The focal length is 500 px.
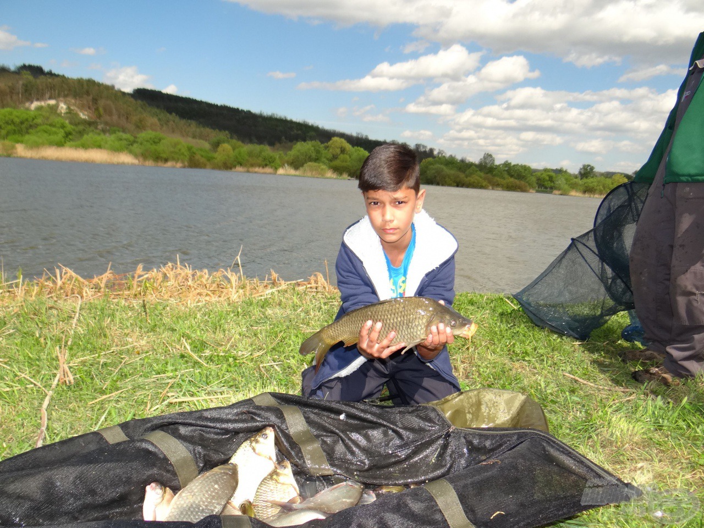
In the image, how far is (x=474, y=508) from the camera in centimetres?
163

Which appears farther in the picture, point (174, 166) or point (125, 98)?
point (125, 98)

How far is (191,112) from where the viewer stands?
61062 mm

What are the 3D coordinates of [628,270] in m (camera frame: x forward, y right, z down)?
(3.46, 1.92, 0.04)

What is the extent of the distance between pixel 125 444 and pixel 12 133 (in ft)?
161

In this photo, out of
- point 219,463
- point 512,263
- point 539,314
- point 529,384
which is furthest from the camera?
point 512,263

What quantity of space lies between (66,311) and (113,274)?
1.28 metres

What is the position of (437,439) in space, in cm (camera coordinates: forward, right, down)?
(215, 37, 75)

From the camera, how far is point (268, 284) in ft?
15.9

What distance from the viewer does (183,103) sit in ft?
210

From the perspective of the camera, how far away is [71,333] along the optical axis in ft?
9.86

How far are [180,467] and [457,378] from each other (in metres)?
1.61

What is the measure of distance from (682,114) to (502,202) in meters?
27.2

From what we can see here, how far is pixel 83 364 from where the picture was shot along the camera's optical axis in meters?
2.74

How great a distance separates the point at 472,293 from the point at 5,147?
43.4 metres

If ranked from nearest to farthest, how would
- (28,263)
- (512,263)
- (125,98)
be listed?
1. (28,263)
2. (512,263)
3. (125,98)

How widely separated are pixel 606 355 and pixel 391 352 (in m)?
1.94

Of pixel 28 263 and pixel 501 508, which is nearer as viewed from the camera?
pixel 501 508

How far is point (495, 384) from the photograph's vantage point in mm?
2891

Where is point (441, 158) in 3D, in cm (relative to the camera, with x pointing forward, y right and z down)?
(5000, 902, -1057)

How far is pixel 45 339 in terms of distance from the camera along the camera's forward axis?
300cm

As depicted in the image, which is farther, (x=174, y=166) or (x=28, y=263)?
(x=174, y=166)

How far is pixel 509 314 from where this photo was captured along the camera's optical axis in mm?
3992
